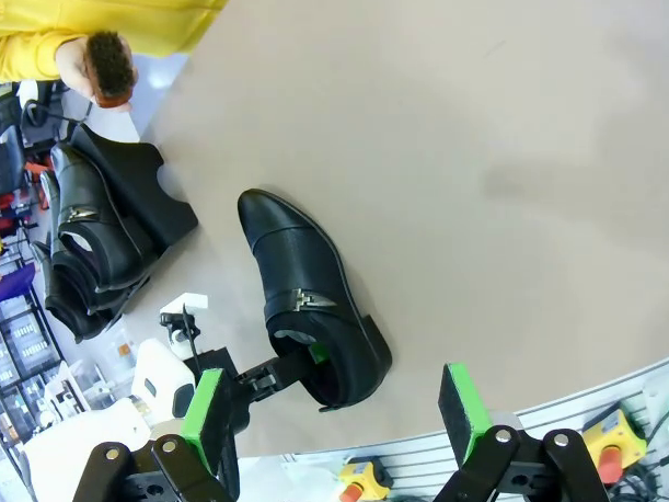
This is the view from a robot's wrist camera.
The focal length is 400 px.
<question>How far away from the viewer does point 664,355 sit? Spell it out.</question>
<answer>Eleven inches.</answer>
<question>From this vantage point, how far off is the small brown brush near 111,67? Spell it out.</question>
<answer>Seventeen inches.</answer>
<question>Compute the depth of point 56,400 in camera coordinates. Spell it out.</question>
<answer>Ninety-eight inches.</answer>
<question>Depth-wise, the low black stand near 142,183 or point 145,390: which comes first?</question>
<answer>Point 145,390.</answer>
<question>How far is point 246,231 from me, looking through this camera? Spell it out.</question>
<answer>Eighteen inches.</answer>
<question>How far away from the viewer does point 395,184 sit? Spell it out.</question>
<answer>Fifteen inches.</answer>
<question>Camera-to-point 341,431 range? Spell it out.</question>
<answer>Twenty-one inches.</answer>
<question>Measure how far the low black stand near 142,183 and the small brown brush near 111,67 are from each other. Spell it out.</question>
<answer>Seven inches.</answer>
